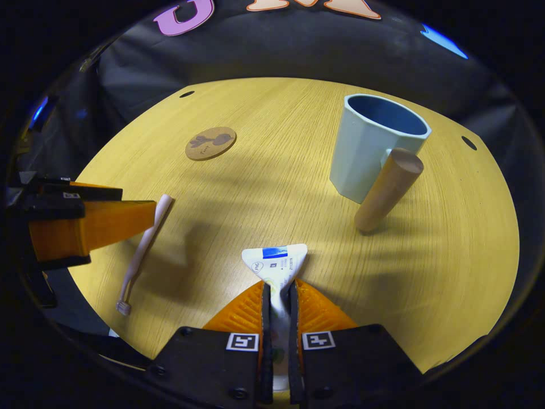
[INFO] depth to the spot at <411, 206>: 16.6cm
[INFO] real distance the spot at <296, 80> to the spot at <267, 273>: 52.8cm
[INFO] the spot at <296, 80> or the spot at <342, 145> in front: The spot at <342, 145>
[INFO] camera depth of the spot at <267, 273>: 12.4cm
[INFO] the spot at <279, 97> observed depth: 32.7cm
